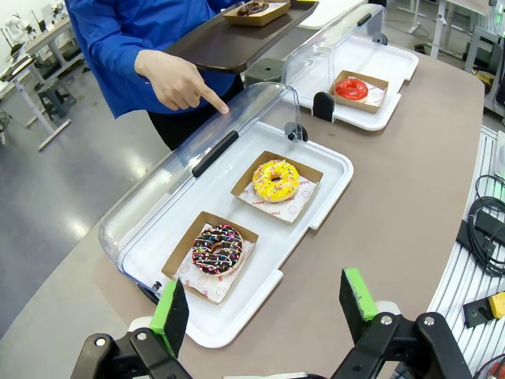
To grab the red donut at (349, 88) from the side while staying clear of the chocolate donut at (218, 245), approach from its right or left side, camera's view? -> Right
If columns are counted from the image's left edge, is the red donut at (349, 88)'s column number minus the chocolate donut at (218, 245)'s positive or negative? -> Positive
